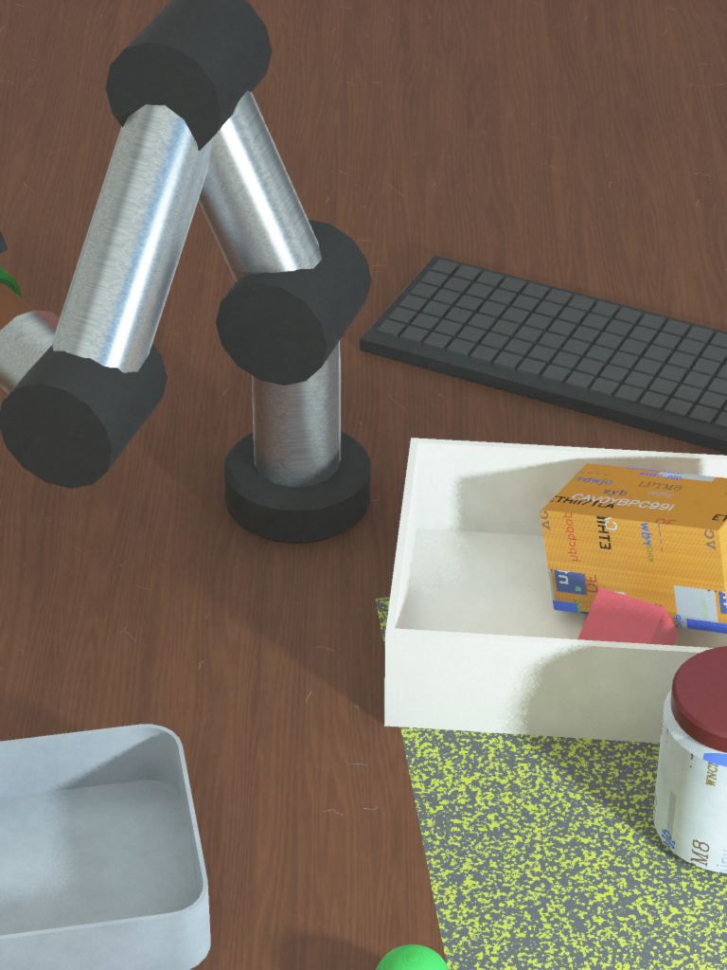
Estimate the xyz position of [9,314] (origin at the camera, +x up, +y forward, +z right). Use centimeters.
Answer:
(10.9, 161.9, -22.6)

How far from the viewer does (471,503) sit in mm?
1702

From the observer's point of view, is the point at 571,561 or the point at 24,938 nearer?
the point at 24,938

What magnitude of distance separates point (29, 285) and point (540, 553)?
1.656 ft

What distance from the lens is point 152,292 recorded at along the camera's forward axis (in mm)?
1556

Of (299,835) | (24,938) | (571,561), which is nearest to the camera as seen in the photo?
(24,938)

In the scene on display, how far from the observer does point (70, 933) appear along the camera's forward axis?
53.98 inches

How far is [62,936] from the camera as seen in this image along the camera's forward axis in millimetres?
1371

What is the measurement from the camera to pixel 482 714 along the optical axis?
5.098 ft

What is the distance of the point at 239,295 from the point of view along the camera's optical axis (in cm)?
160.9

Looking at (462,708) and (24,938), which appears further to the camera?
(462,708)

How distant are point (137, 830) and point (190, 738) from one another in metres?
0.09

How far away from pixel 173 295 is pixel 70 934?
0.70m

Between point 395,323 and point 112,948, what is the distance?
2.142ft

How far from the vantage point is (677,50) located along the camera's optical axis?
2281mm

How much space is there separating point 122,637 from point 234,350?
19.8 cm

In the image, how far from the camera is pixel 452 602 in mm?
1657

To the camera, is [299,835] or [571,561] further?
[571,561]

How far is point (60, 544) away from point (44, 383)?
0.696 feet

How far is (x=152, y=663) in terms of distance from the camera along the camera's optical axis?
1.61 metres

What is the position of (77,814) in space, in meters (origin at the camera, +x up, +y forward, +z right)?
(-0.195, 1.500, -0.169)

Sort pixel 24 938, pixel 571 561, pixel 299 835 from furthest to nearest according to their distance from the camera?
pixel 571 561, pixel 299 835, pixel 24 938

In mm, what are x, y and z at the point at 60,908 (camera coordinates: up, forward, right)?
(-241, 1440, -172)
